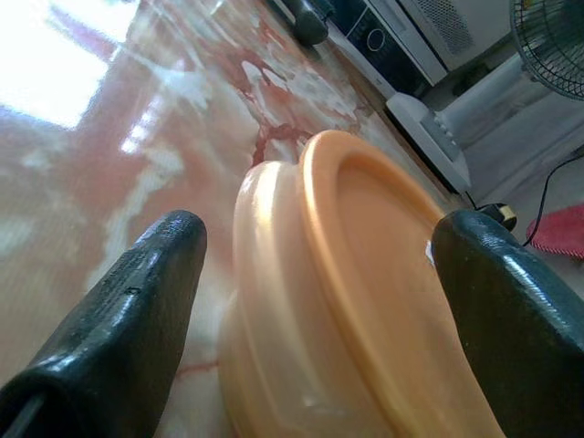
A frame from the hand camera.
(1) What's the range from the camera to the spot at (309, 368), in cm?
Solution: 7.8
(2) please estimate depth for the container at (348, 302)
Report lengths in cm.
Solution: 7.1
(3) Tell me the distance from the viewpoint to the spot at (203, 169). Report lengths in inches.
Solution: 6.3
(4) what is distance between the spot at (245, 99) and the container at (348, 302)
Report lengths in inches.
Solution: 7.5
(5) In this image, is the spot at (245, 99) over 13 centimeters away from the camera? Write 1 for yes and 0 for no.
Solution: 1
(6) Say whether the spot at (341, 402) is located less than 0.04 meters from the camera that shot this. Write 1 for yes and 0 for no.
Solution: 0
